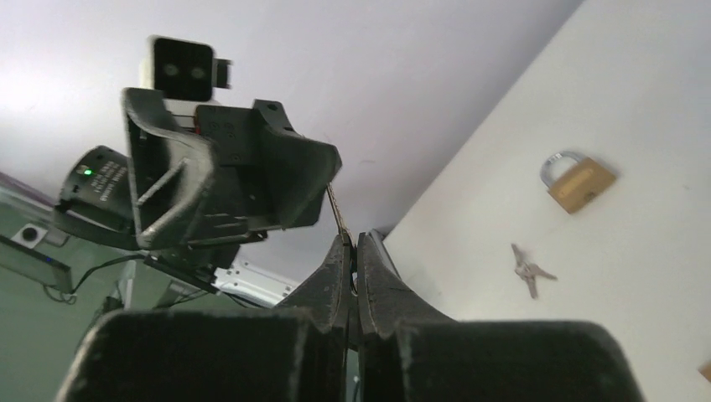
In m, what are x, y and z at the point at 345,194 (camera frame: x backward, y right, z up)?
(-0.801, -0.030, 0.014)

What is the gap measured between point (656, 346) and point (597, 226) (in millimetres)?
144

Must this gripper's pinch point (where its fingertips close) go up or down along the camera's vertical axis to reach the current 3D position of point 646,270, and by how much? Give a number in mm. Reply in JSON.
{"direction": "down", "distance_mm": 54}

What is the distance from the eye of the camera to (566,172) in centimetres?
48.0

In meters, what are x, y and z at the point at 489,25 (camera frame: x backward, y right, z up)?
(-0.701, 0.255, 0.343)

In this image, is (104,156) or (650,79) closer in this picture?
(104,156)

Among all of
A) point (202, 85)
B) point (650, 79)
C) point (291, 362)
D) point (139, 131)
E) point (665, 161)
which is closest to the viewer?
point (291, 362)

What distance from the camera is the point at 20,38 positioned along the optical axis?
22.50 inches

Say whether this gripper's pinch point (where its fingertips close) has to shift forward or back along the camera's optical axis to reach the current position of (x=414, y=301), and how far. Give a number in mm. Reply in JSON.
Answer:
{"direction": "back", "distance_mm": 67}

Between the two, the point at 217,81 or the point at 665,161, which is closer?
the point at 217,81

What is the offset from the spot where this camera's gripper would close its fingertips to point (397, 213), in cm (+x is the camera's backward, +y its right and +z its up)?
(-69.3, 9.1, -1.3)

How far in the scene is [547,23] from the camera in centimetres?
71.8

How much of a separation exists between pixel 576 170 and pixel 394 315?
0.486 metres

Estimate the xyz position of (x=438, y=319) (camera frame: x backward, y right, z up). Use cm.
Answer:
(-7.1, 1.6, -2.3)

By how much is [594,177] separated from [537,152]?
5.13 inches

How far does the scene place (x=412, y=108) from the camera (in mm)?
745

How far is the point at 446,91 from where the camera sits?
74.1cm

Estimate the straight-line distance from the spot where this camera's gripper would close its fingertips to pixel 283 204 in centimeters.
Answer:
9.3

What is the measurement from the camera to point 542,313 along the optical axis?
1.389ft

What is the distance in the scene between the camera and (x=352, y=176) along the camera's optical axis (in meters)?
0.784

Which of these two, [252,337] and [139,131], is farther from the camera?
[139,131]

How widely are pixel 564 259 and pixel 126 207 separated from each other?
0.461m

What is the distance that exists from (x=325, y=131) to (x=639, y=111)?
1.664 feet

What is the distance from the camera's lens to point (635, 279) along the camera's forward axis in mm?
364

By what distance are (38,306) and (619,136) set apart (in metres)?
1.170

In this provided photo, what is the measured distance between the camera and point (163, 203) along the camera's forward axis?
0.620 ft

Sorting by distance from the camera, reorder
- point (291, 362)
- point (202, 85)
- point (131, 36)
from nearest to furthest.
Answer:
point (291, 362), point (202, 85), point (131, 36)
